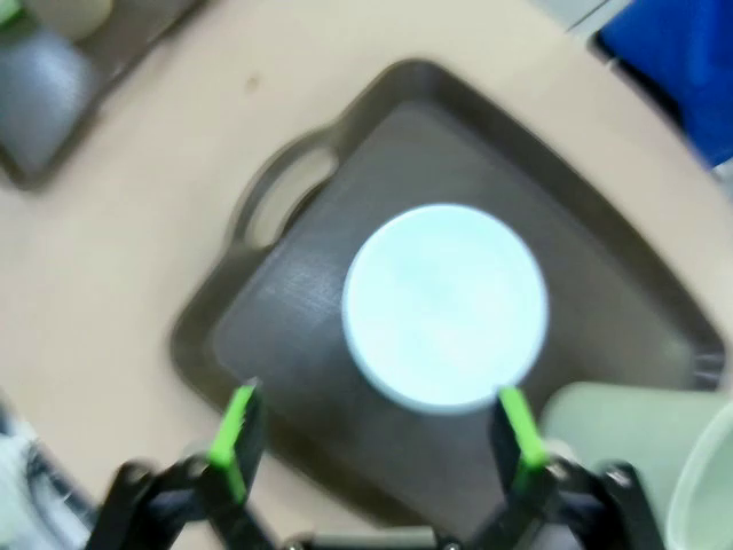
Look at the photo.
(1) Which one is more in the foreground, the point at column 178, row 209 or the point at column 47, row 481?
(A) the point at column 178, row 209
(B) the point at column 47, row 481
Solution: A
(2) Tell me the distance between the point at column 326, row 362 and the point at column 352, row 508.
(A) 45 millimetres
(B) 100 millimetres
(C) 21 millimetres
Solution: B
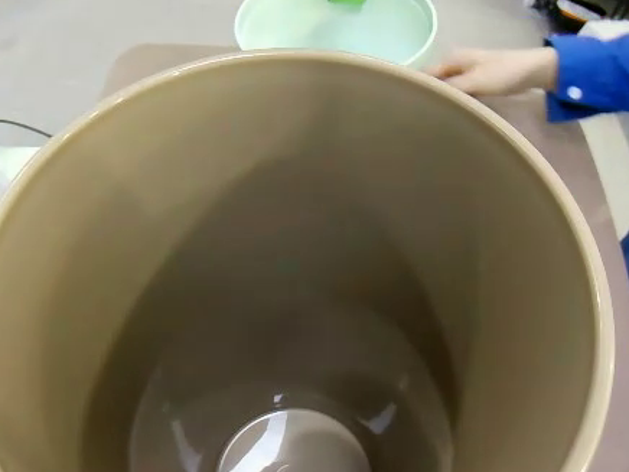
(3) Which one is more in the foreground, the point at column 71, row 72 or the point at column 595, row 218?
(A) the point at column 71, row 72
(B) the point at column 595, row 218
Solution: B
(4) Tell me the distance between the point at column 606, row 100 and the point at column 35, row 104.
(A) 927 millimetres
(B) 1805 millimetres
Solution: B
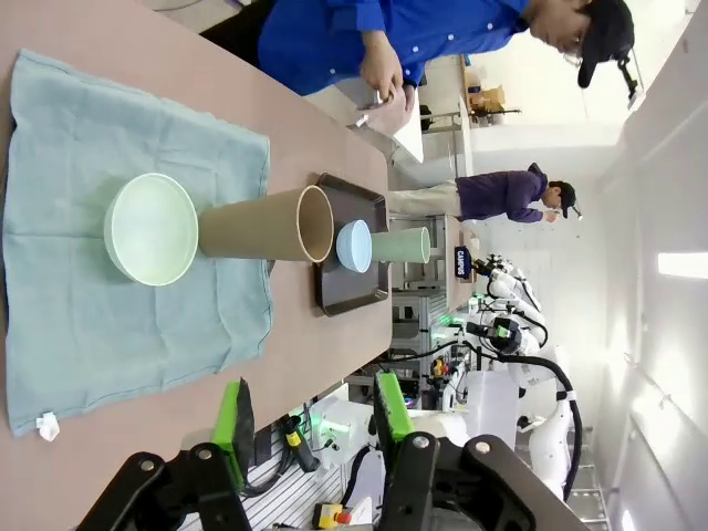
(5) Which one is more in the foreground, the point at column 625, row 485 or the point at column 28, row 240?
(A) the point at column 625, row 485
(B) the point at column 28, row 240
Solution: B
(6) Tell me the distance between the point at column 675, row 316 and the point at column 500, row 71.
(A) 3242 millimetres
(B) 6246 millimetres
Solution: A
